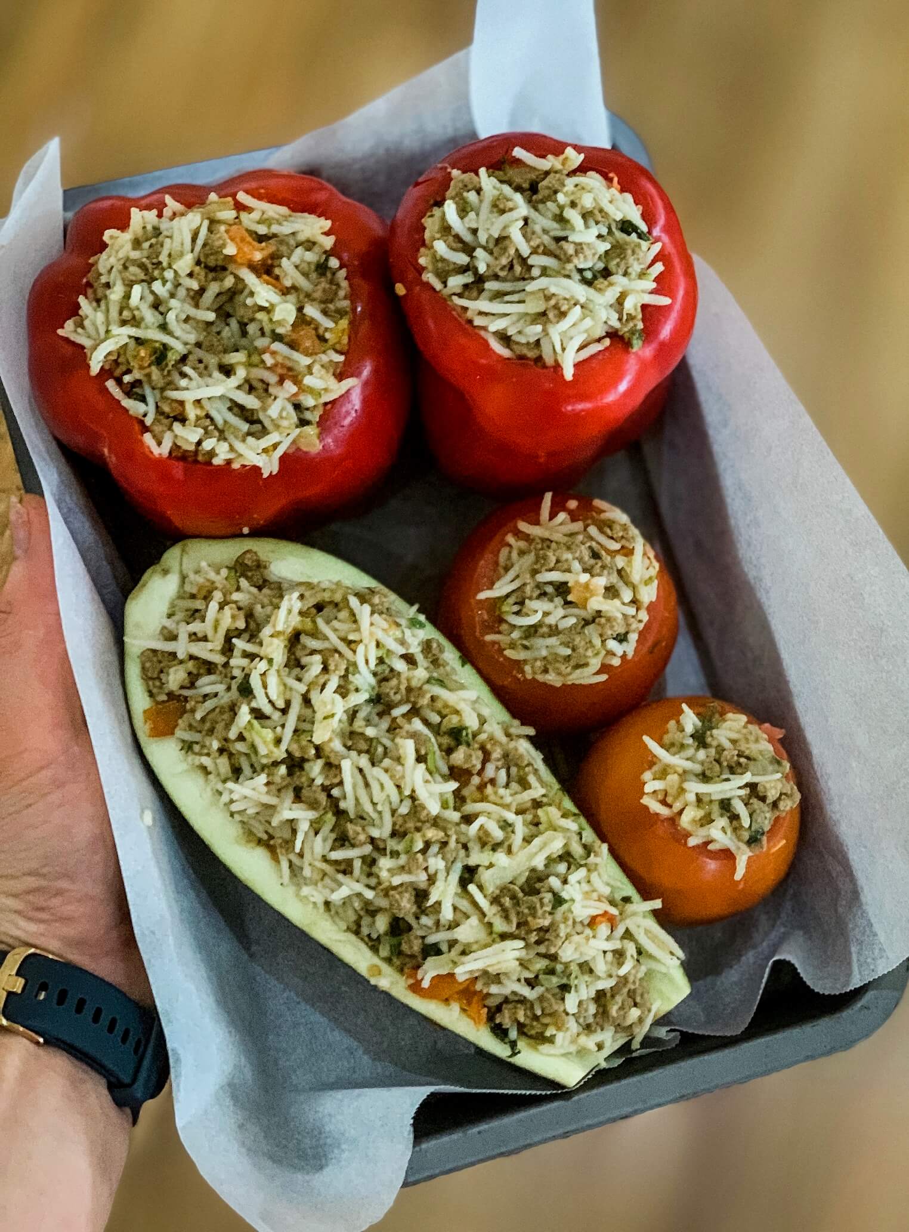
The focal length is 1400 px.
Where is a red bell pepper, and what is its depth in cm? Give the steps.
Location: (228, 486)
Endpoints: (28, 363), (409, 390)
Size in the image = √((409 − 28)² + (390 − 363)²) = 382 px
Physical size ≈ 9.5 cm
Distance = focal length × physical size ÷ size in the image = 1400 × 9.5 ÷ 382 = 34.8 cm
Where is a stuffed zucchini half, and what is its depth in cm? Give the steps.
Location: (387, 804)
Endpoints: (150, 573), (633, 1046)
Size in the image = √((633 − 150)² + (1046 − 573)²) = 676 px
Physical size ≈ 16.2 cm
Distance = focal length × physical size ÷ size in the image = 1400 × 16.2 ÷ 676 = 33.6 cm
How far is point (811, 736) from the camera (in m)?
0.366
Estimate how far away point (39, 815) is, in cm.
34.4
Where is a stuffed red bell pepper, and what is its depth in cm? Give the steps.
Location: (224, 349)
Endpoints: (32, 290), (405, 412)
Size in the image = √((405 − 32)² + (412 − 290)²) = 392 px
Physical size ≈ 9.5 cm
Distance = focal length × physical size ÷ size in the image = 1400 × 9.5 ÷ 392 = 33.9 cm
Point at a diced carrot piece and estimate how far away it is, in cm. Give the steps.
Location: (452, 994)
Endpoints: (407, 975), (485, 1008)
Size in the image = √((485 − 407)² + (1008 − 975)²) = 85 px
Physical size ≈ 2.0 cm
Distance = focal length × physical size ÷ size in the image = 1400 × 2.0 ÷ 85 = 32.9 cm
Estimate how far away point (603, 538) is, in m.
0.360
